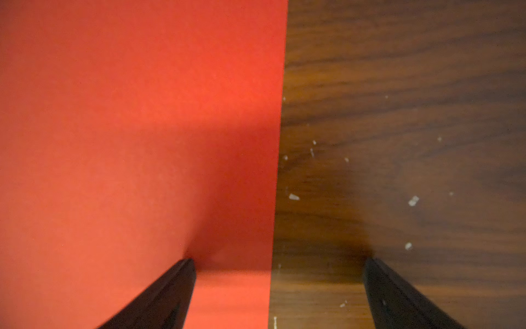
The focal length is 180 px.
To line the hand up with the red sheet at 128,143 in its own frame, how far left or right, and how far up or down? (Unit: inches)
2.4in left; 2.4in up.

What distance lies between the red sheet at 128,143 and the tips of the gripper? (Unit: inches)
3.4in.

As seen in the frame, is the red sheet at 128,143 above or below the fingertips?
Above.

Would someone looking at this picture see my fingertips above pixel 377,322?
Yes.

